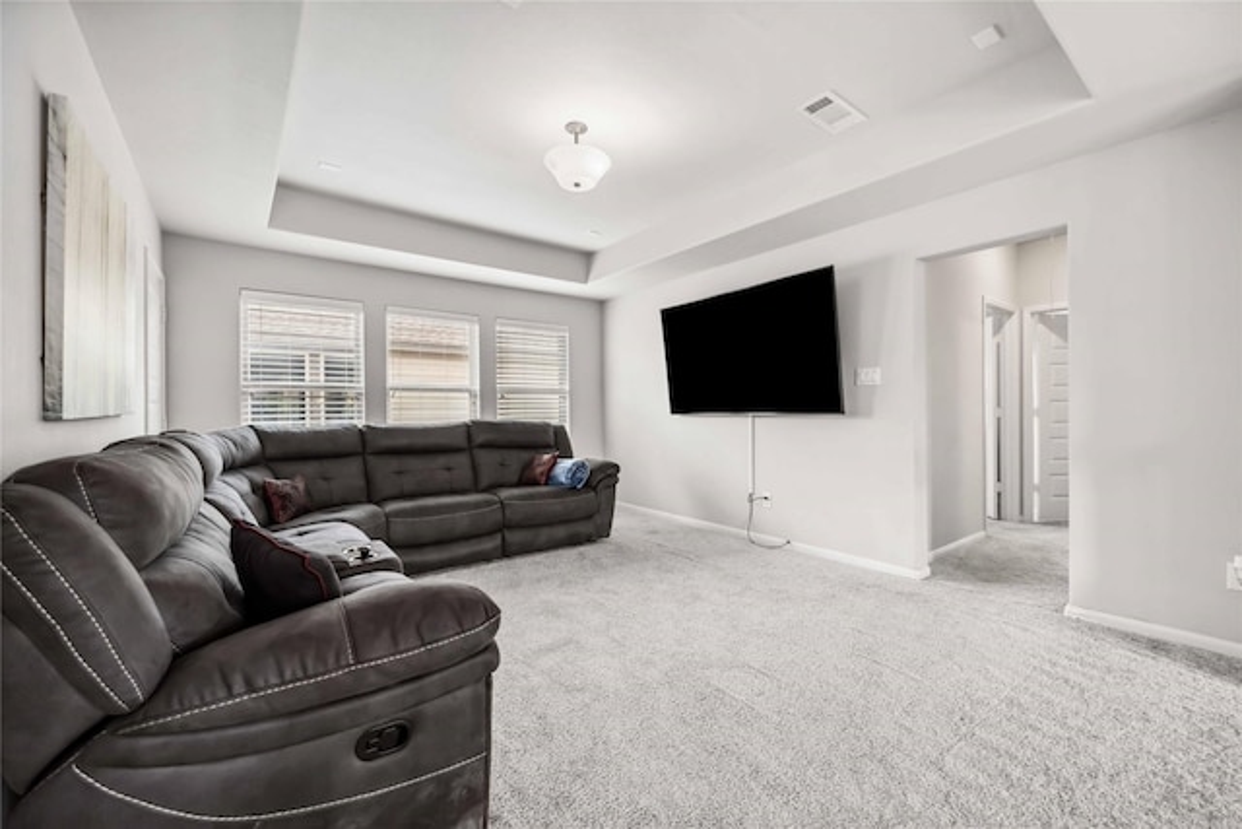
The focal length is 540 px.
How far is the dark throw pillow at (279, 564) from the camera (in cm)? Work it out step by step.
Edge pixels: (235, 570), (335, 570)
True size ≈ 25.2 cm
Size in pixels = 335 − 235 = 100 px
Distance = focal length × true size ÷ size in pixels = 540 × 25.2 ÷ 100 = 136.1 cm
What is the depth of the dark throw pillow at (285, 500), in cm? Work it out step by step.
Edge pixels: (285, 478), (285, 523)
True size ≈ 28.3 cm
Size in pixels = 523 − 478 = 45 px
Distance = focal length × true size ÷ size in pixels = 540 × 28.3 ÷ 45 = 339.6 cm
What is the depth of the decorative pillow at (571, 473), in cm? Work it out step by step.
Edge pixels: (549, 473), (590, 473)
True size ≈ 33.7 cm
Size in pixels = 590 − 549 = 41 px
Distance = focal length × true size ÷ size in pixels = 540 × 33.7 ÷ 41 = 443.9 cm
